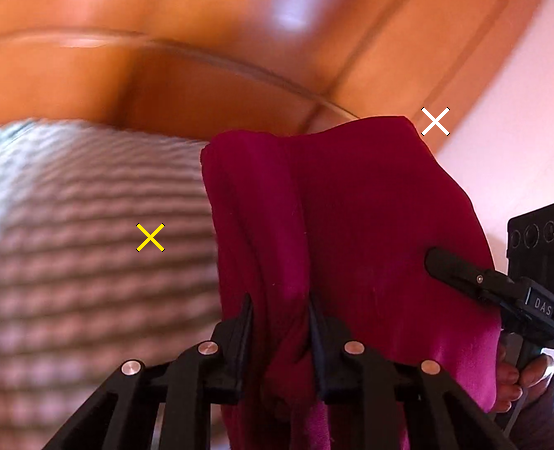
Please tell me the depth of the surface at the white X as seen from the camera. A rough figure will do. 0.77 m
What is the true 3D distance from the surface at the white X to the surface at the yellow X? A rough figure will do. 0.99 m
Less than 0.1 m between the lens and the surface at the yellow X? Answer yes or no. no
